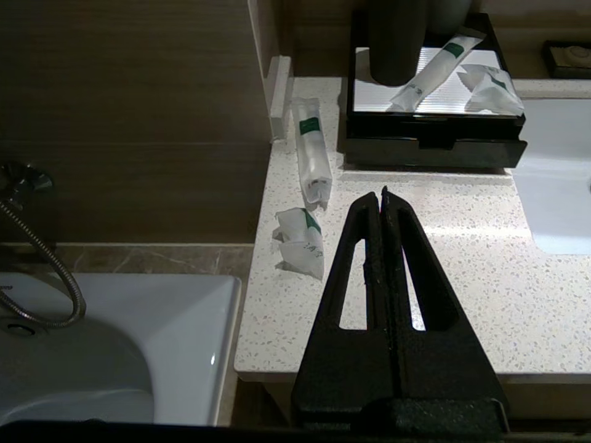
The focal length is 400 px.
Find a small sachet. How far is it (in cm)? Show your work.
Pixel: (302, 242)
Endpoints: (296, 207), (299, 272)
Size in the image = √((299 − 296)² + (272 − 207)²) = 65 px
True size ≈ 6.8 cm
Distance from the camera = focal length × true size ÷ size in the image = 400 × 6.8 ÷ 65 = 41.8 cm
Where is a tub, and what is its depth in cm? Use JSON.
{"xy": [106, 345], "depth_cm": 70.9}
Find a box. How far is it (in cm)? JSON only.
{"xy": [432, 151], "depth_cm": 47.7}
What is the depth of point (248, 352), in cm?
37.6
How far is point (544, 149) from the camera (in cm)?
69.9
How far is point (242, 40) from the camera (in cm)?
42.2
